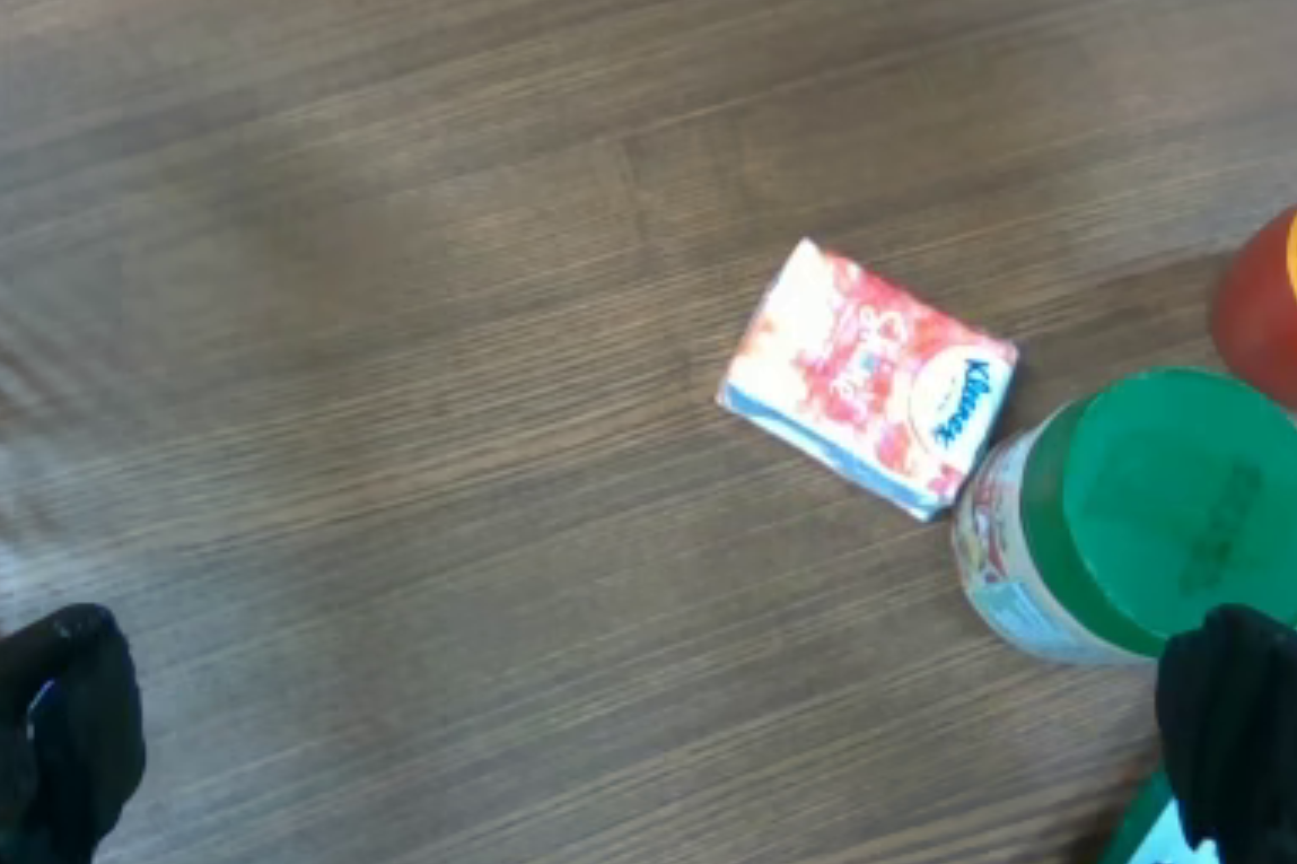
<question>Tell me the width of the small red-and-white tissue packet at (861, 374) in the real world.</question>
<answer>Approx. 7.4 centimetres</answer>
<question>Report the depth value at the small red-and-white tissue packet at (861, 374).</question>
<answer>Approx. 31.6 centimetres</answer>
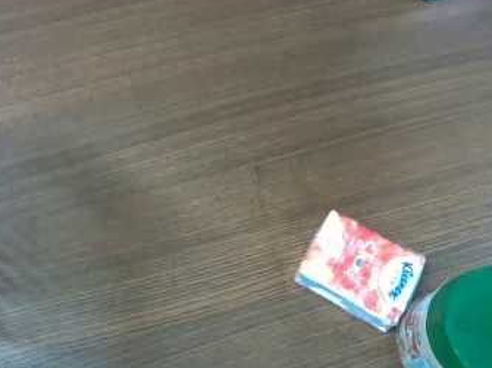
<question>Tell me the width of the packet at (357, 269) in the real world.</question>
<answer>Approx. 7.4 centimetres</answer>
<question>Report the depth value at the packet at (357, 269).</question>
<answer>Approx. 31.6 centimetres</answer>
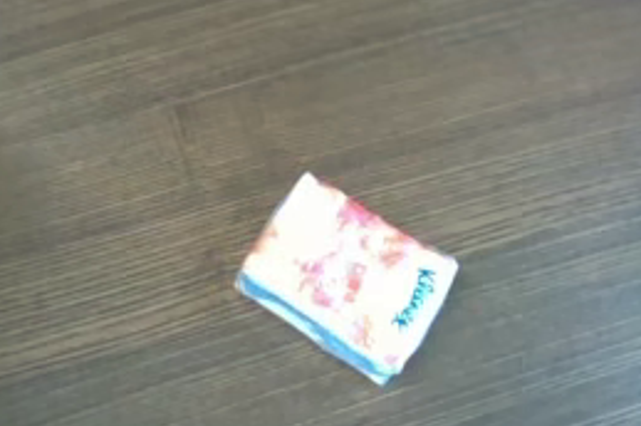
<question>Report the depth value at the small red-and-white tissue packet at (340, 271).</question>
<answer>Approx. 31.6 centimetres</answer>
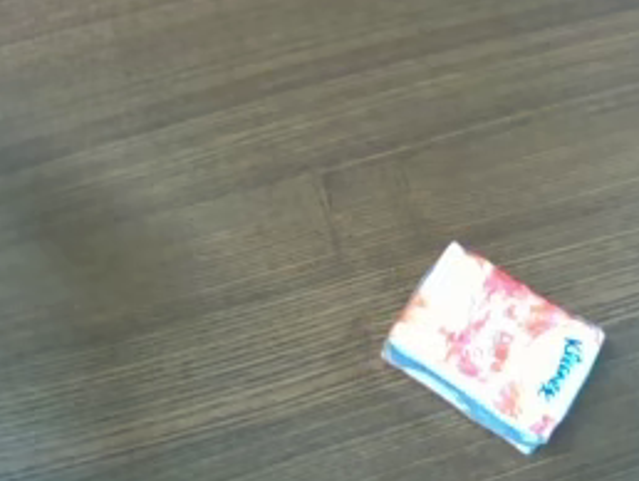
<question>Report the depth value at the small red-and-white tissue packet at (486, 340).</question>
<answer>Approx. 31.6 centimetres</answer>
